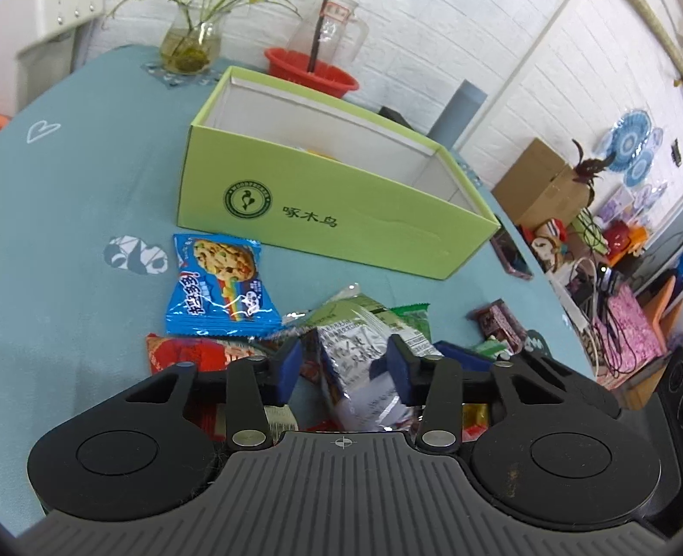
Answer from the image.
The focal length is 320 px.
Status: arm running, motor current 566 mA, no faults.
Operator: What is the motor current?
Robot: The motor current is 566 mA.
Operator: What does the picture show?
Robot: A black robotic gripper reaches over snack packets on a teal-covered table, with an open light-green box behind them.
Operator: In this picture, how far from the camera is the silver-and-green foil snack packet at (363, 357)? Roughly is fine.
Robot: ~6 inches
Operator: When you look at this picture and think about how far things are from the camera, which would you say is nearer, the open lime-green cardboard box at (341, 201) or the blue cookie wrapper at (220, 283)?
Robot: The blue cookie wrapper
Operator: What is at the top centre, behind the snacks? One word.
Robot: Box
Operator: What depth would a depth sensor at the camera report for the teal-clothed counter at (82, 179)? Roughly is fine.
Robot: ~8 inches
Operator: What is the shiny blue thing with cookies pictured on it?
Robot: A snack packet
